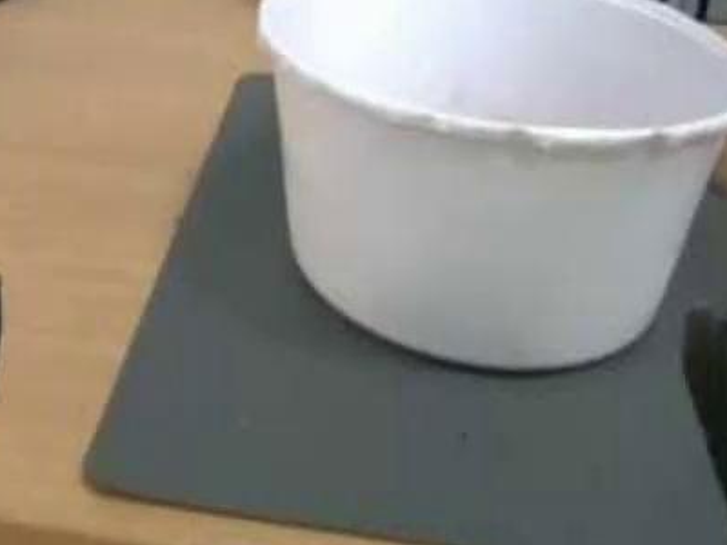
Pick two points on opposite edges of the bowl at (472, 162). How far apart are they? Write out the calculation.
Physical size ≈ 17.9 cm
Opposite edges: (278, 129), (699, 202)
Apparent size = √((699 − 278)² + (202 − 129)²) = 427 px
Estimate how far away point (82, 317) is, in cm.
41.3
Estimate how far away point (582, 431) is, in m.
0.36
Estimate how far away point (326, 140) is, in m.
0.37
